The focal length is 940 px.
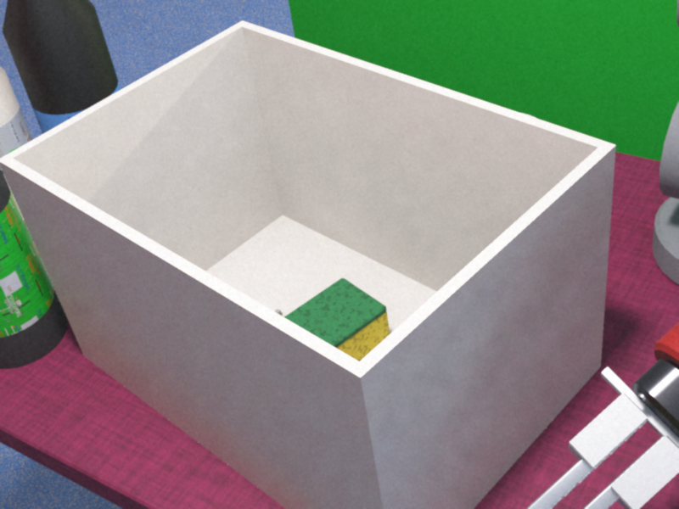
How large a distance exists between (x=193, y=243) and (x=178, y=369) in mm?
225

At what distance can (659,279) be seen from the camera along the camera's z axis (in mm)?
846

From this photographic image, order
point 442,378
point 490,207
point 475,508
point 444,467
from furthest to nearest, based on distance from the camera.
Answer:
point 490,207 > point 475,508 > point 444,467 > point 442,378

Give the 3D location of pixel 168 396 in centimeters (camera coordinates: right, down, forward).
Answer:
(-13.8, 11.5, 75.9)

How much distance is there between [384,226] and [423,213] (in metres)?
0.064

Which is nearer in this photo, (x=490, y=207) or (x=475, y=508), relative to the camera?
(x=475, y=508)

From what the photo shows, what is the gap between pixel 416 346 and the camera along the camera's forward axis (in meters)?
0.538

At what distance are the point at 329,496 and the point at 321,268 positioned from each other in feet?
1.041

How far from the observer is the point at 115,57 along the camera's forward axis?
107.85 inches

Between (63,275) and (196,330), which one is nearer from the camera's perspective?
(196,330)

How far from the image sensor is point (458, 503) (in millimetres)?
666

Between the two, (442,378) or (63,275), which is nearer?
(442,378)

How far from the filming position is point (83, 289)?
0.758m

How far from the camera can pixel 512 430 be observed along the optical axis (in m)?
0.689

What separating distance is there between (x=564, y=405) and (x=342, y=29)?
2.572 feet

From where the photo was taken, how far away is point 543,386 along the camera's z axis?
702 mm

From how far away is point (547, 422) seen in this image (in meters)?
0.734

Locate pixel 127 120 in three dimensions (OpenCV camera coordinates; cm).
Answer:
(-17.9, -11.3, 79.5)

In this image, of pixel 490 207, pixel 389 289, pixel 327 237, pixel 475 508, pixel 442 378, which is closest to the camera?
pixel 442 378

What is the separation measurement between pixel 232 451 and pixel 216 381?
8.7cm

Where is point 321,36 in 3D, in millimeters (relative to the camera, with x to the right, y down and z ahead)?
(-27, -324, 1400)

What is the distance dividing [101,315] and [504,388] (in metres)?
0.330

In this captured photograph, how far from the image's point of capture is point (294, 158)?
0.911 meters
